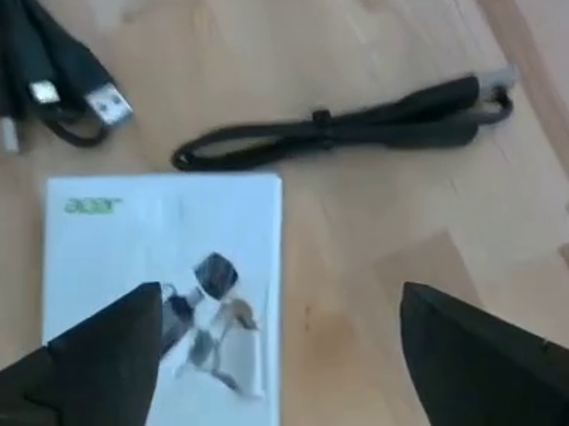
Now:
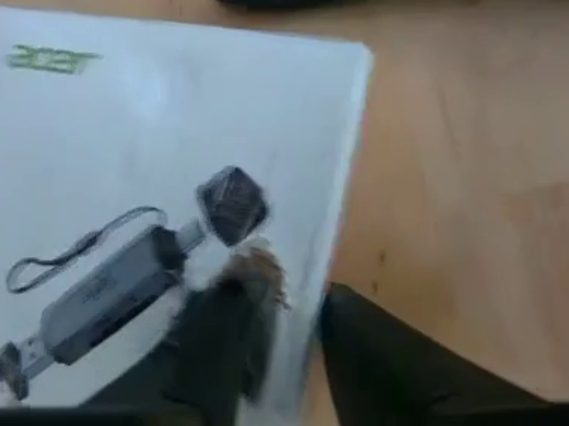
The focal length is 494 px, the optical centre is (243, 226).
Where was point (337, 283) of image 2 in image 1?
[283, 329]
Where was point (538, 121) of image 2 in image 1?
[379, 217]
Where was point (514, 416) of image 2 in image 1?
on the gripper
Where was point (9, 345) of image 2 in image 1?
hidden
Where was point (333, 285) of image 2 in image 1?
[281, 331]
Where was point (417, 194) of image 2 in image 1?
[321, 269]
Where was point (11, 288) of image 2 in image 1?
hidden
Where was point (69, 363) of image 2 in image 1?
hidden
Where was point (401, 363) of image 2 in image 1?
on the gripper
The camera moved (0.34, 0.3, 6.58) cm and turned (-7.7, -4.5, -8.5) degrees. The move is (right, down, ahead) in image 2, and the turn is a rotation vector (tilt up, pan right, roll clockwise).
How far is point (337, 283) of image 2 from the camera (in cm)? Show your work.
Same point in image 1: (283, 329)
Lens distortion: small
With the camera's turn undone = (283, 329) rotated by (7.7, 4.5, 8.5) degrees = (310, 270)
Shift in x = 310 - 337 = -27 px
Pixels from centre = 310 - 243 = 67 px
Depth = (focal length × move right - pixels from centre × move ahead) / shift = (494 × 0.34 - 67 × 6.58) / (-27) = (167.96 - 440.86) / (-27) = -272.9 / (-27) = 10.1 cm
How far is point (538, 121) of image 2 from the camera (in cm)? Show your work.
Same point in image 1: (379, 217)
Lens distortion: small
With the camera's turn undone = (379, 217) rotated by (7.7, 4.5, 8.5) degrees = (428, 173)
Shift in x = 428 - 538 = -110 px
Pixels from centre = 428 - 243 = 185 px
Depth = (focal length × move right - pixels from centre × move ahead) / shift = (494 × 0.34 - 185 × 6.58) / (-110) = (167.96 - 1217.3) / (-110) = -1049.34 / (-110) = 9.5 cm
